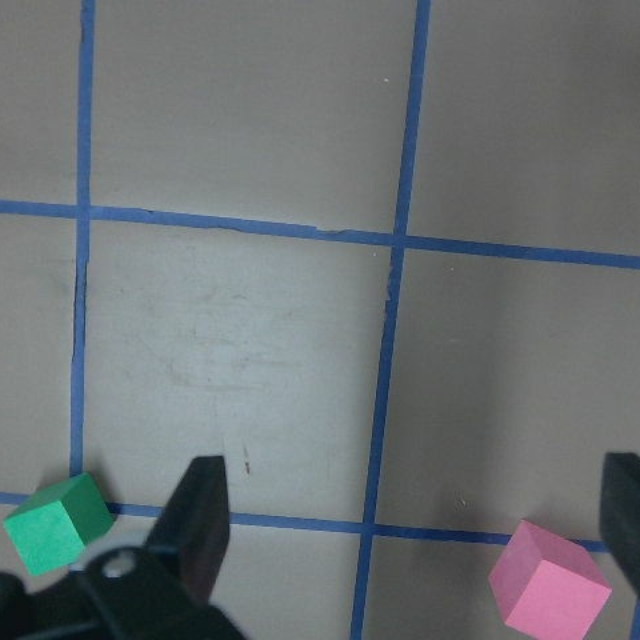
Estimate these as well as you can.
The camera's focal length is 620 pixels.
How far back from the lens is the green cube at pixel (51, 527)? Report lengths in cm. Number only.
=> 45.1
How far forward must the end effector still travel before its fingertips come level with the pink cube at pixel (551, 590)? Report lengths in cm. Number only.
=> 26.6
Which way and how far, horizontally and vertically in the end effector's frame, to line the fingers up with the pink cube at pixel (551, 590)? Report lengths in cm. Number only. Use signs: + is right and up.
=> +11.9, -22.2
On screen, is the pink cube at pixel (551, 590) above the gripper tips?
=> no
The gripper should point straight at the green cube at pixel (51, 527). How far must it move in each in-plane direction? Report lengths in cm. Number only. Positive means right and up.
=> -24.7, -17.1
